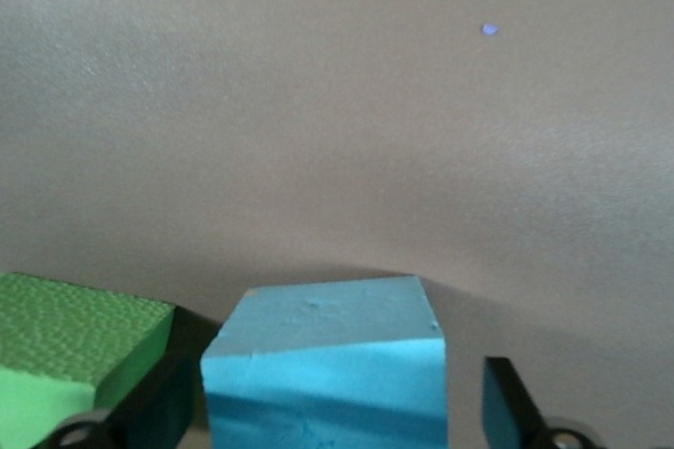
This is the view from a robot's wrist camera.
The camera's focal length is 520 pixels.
For someone opposite the camera, to bring the light blue block seen at (328, 399) closer to the green block seen at (33, 351), should I say move it to your right or left? right
If the arm jogs its gripper a bit to the right in the camera image, does that move it away from or toward the green block seen at (33, 351)? away from
